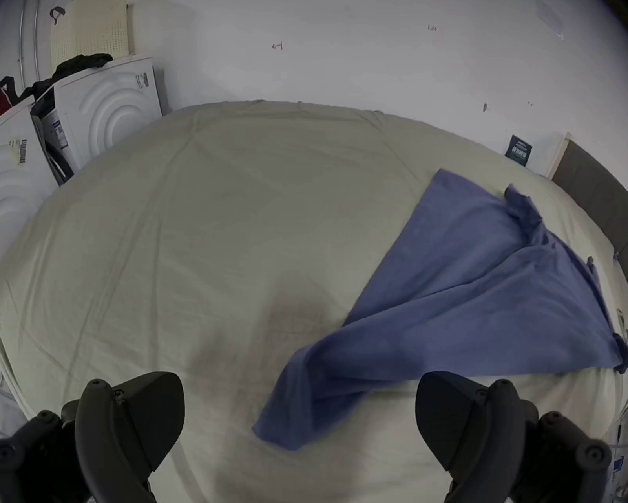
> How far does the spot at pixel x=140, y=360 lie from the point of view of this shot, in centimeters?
~13.1 centimeters
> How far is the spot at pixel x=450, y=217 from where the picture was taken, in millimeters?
~268 millimeters
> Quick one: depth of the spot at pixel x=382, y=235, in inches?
~9.7 inches
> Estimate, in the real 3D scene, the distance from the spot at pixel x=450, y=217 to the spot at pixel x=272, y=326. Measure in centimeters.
~26.3 centimeters
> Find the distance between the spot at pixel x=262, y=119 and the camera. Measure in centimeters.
~54.7 centimeters
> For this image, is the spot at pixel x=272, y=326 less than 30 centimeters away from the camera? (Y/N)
Y
